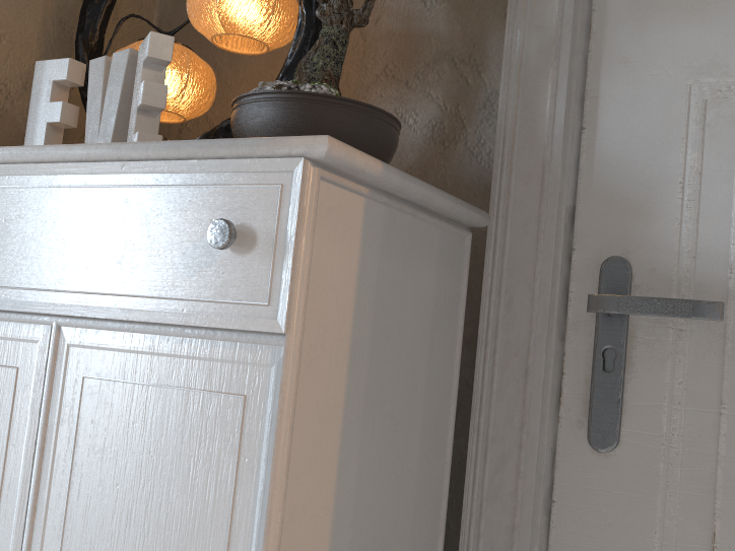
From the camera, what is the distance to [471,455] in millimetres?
1072

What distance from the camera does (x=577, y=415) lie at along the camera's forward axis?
1.05 metres

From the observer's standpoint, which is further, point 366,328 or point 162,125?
point 162,125

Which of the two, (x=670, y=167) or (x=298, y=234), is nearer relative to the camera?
(x=298, y=234)

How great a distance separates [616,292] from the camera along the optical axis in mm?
1034

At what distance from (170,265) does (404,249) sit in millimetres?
239

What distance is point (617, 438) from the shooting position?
101 centimetres

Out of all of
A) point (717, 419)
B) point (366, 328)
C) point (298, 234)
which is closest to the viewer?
point (298, 234)

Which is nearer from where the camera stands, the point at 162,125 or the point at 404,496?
the point at 404,496

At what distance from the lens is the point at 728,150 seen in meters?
1.00

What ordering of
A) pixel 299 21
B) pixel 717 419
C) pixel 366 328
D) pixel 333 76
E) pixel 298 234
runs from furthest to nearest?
pixel 299 21 > pixel 333 76 > pixel 717 419 > pixel 366 328 > pixel 298 234

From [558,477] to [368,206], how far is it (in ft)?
1.37

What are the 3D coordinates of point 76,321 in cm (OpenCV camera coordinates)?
(-29, 5, 93)

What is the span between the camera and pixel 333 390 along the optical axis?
0.84 m

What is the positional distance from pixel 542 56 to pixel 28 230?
621 mm

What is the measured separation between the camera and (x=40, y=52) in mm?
1341

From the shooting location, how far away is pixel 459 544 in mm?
1065

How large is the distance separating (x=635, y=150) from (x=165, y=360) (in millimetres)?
588

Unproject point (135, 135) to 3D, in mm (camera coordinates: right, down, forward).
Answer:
(-250, -152, 1003)

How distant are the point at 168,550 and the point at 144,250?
281 mm

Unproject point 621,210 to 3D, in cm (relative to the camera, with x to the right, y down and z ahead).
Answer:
(30, -8, 105)

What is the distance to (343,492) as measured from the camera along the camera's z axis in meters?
0.87

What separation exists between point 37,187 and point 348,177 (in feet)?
1.14
